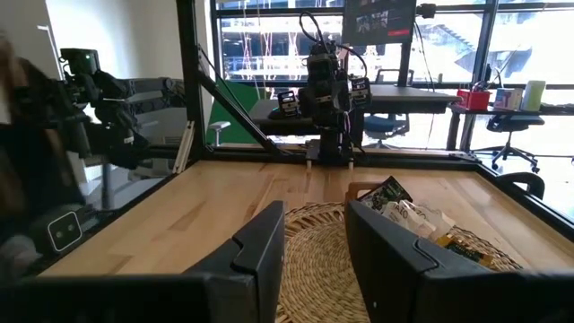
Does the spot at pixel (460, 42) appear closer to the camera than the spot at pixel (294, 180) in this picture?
No.
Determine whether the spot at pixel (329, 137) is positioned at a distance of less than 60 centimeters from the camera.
No.
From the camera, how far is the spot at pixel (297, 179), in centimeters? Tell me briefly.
About 66.9 centimeters.
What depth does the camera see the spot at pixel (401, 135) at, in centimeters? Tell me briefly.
I'd estimate 314.0 centimeters.
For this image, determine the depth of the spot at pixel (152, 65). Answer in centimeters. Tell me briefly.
321.0 centimeters or so.
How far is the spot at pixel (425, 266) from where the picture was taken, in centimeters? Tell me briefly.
It's 6.1 centimeters away.
